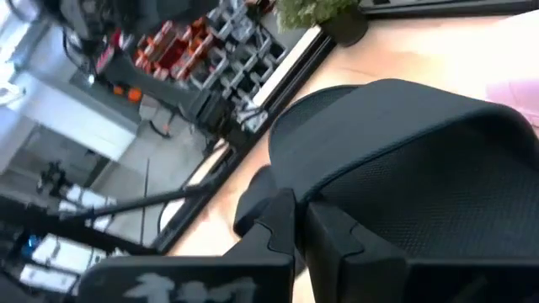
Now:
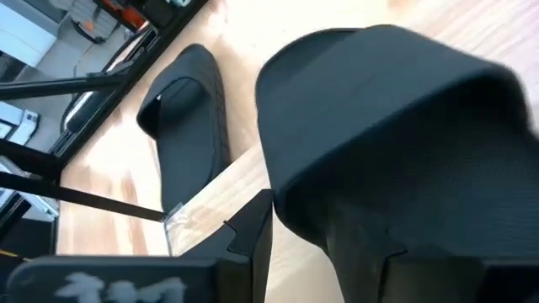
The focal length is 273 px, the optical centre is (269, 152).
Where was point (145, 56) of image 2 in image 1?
[227, 170]
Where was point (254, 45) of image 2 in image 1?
hidden
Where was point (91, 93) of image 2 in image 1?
[184, 200]
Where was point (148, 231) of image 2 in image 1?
out of view
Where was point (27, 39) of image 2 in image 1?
[115, 140]
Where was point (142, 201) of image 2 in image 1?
hidden
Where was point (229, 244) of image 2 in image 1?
on the gripper
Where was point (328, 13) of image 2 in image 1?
hidden
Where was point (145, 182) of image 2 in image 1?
hidden
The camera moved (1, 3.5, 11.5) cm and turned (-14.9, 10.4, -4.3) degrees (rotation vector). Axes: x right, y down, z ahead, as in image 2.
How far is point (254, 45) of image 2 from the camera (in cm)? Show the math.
In image 1: hidden, so can't triangulate
Depth by eye ≈ 33.1 cm
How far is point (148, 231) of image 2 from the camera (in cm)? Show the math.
In image 1: out of view, so can't triangulate
Depth by eye ≈ 30.3 cm
